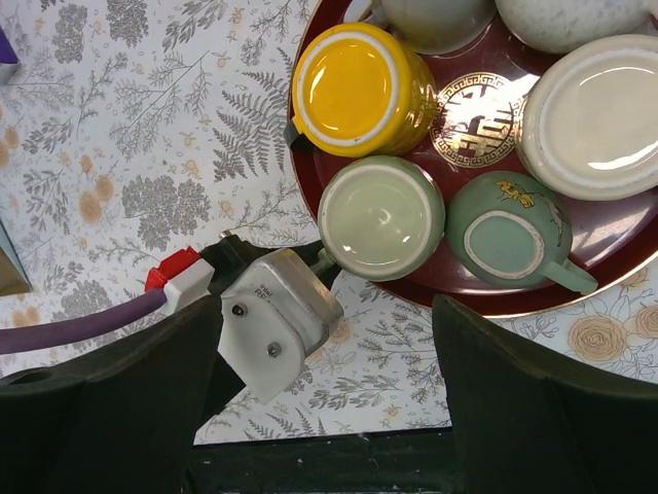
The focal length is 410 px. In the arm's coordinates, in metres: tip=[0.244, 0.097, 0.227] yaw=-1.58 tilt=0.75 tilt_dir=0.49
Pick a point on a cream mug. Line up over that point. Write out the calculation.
Cream mug: pixel (596, 113)
Where the gripper would land: (405, 241)
Gap right in the image ≈ 0.095 m
Gap up in the image ≈ 0.076 m
Image right, in the arm's axes = (cos(yaw), sin(yaw)) = (cos(-1.58), sin(-1.58)) = (-0.009, -1.000)
Image up, in the arm's axes = (-sin(yaw), cos(yaw)) = (1.000, -0.009)
Move = gap right × image right + gap up × image up = 0.095 × (-0.009, -1.000) + 0.076 × (1.000, -0.009) = (0.075, -0.096) m
Goal = tip + move = (0.244, 0.097) + (0.075, -0.096) = (0.319, 0.001) m
Distance to move = √(0.075² + (-0.096)²) = 0.122 m
Lined up already (within 0.02 m)? 0.122 ≥ 0.02, so no
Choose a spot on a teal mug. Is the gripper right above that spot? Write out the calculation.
Teal mug: pixel (509, 242)
Where the gripper would land: (405, 241)
Gap right in the image ≈ 0.061 m
Gap up in the image ≈ 0.000 m
Image right, in the arm's axes = (cos(yaw), sin(yaw)) = (cos(-1.58), sin(-1.58)) = (-0.009, -1.000)
Image up, in the arm's axes = (-sin(yaw), cos(yaw)) = (1.000, -0.009)
Move = gap right × image right + gap up × image up = 0.061 × (-0.009, -1.000) + 0.000 × (1.000, -0.009) = (-0.001, -0.061) m
Goal = tip + move = (0.244, 0.097) + (-0.001, -0.061) = (0.243, 0.036) m
Distance to move = √((-0.001)² + (-0.061)²) = 0.061 m
Lined up (within 0.02 m)? 0.061 ≥ 0.02, so no
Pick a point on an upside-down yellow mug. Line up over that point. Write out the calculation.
Upside-down yellow mug: pixel (355, 87)
Where the gripper would land: (405, 241)
Gap right in the image ≈ -0.038 m
Gap up in the image ≈ 0.095 m
Image right, in the arm's axes = (cos(yaw), sin(yaw)) = (cos(-1.58), sin(-1.58)) = (-0.009, -1.000)
Image up, in the arm's axes = (-sin(yaw), cos(yaw)) = (1.000, -0.009)
Move = gap right × image right + gap up × image up = -0.038 × (-0.009, -1.000) + 0.095 × (1.000, -0.009) = (0.095, 0.037) m
Goal = tip + move = (0.244, 0.097) + (0.095, 0.037) = (0.339, 0.134) m
Distance to move = √(0.095² + 0.037²) = 0.102 m
Lined up already (within 0.02 m)? 0.102 ≥ 0.02, so no
